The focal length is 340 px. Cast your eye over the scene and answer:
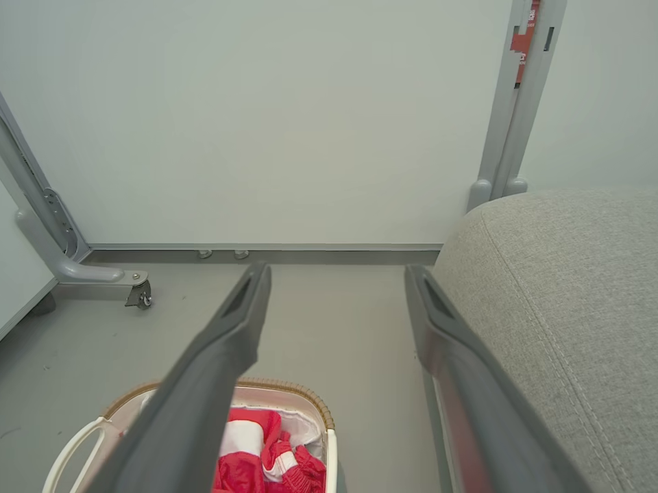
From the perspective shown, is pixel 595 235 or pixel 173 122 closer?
pixel 595 235

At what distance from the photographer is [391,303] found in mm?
764

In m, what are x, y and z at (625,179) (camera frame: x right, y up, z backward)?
(0.589, 0.135, -0.661)

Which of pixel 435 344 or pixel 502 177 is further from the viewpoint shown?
pixel 502 177

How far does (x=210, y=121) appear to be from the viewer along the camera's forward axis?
682 millimetres

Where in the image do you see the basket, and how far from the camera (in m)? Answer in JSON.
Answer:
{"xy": [297, 391], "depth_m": 0.426}

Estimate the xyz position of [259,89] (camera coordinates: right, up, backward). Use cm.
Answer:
(-12.9, 29.2, -64.2)

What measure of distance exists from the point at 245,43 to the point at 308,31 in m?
0.112

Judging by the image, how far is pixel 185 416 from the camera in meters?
0.061

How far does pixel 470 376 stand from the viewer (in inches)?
2.67

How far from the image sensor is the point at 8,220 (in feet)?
2.201

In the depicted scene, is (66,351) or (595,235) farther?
(66,351)

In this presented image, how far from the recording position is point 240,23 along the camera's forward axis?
1.917ft

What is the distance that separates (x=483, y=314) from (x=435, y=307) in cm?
27.4

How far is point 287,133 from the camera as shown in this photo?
2.235 feet

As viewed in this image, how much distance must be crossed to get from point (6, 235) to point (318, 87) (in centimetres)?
69.7

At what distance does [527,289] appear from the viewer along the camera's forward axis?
29.7cm

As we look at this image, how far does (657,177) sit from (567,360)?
672mm
